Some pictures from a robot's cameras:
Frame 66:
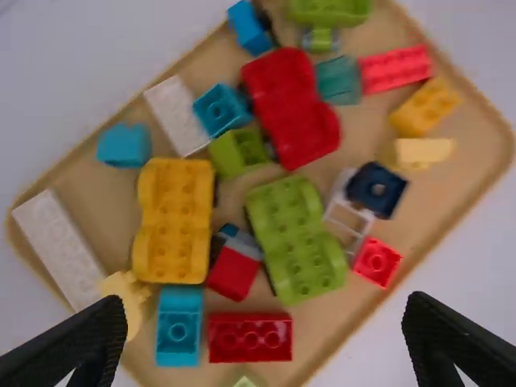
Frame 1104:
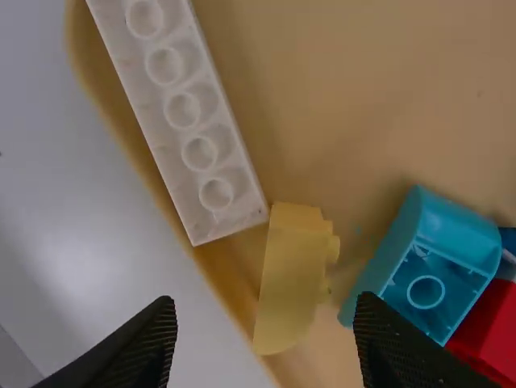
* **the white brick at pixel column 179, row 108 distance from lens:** 11 cm
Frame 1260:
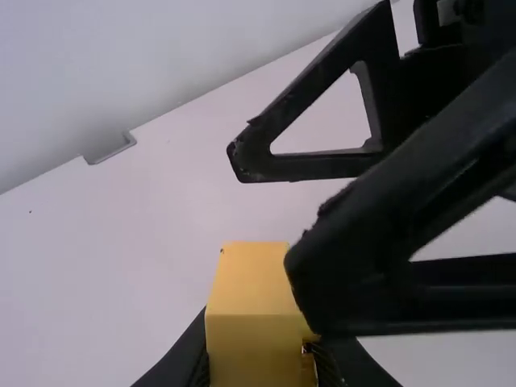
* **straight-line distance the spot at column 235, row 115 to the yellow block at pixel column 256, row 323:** 41 cm
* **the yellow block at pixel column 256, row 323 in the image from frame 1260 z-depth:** 6 cm
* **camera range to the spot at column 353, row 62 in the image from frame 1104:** 12 cm
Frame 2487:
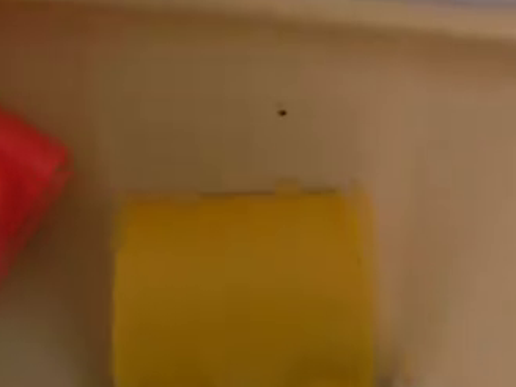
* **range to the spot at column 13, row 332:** 9 cm
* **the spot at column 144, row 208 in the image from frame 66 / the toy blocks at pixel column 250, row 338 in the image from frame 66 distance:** 13 cm
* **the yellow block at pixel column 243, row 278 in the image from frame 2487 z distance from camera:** 7 cm
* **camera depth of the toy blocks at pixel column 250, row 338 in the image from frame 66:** 24 cm
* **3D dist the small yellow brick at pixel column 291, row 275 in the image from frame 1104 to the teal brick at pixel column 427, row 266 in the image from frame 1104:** 5 cm
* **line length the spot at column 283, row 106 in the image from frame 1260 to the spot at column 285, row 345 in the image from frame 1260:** 8 cm
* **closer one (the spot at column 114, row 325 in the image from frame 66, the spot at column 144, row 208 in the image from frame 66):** the spot at column 114, row 325 in the image from frame 66
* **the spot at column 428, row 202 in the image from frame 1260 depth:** 4 cm
